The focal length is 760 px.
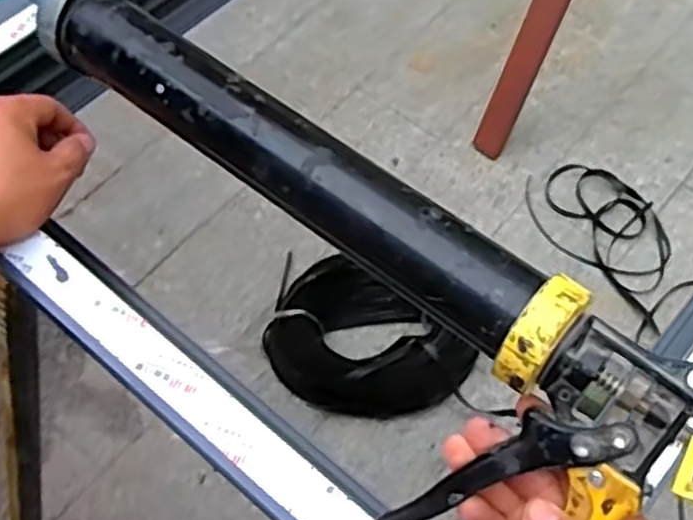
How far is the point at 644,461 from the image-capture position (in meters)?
0.36

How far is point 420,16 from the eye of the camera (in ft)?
7.71

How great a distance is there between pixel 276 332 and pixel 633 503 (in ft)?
4.65

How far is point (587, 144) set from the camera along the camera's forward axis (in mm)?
2065

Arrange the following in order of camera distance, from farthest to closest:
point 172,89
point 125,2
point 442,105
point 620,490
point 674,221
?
point 442,105, point 674,221, point 125,2, point 172,89, point 620,490

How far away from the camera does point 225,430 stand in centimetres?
50.3

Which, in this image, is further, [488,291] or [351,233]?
[351,233]

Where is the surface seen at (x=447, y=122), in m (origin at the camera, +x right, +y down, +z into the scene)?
(0.291, -0.381, 2.144)

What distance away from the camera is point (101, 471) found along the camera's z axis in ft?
5.70

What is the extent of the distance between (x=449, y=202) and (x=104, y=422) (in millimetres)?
1014

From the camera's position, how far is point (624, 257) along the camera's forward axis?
6.119ft

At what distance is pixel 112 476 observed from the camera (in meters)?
1.73

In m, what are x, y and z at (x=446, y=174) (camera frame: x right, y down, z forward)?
(0.277, -0.227, 2.054)

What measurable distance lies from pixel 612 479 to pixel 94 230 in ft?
6.21

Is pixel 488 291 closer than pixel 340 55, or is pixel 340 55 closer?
pixel 488 291

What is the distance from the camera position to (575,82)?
2200 mm

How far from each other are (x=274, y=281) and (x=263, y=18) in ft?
2.86

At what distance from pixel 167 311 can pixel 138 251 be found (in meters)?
0.18

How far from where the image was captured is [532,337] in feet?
1.18

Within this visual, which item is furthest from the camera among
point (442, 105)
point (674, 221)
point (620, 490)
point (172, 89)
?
point (442, 105)

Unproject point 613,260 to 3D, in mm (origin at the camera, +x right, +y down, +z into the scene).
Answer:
(680, 2, 1864)

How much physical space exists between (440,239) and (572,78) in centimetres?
198.6
